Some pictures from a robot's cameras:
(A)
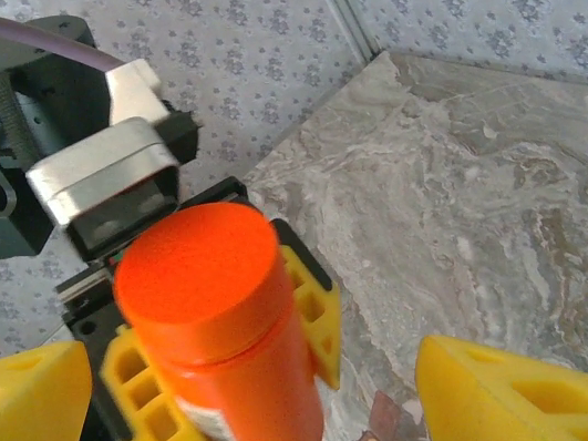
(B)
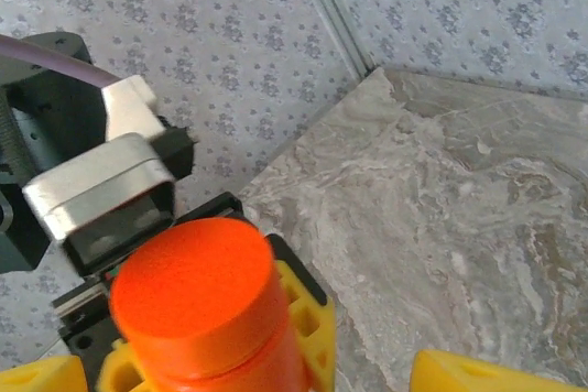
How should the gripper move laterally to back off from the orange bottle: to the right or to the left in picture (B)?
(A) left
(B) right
B
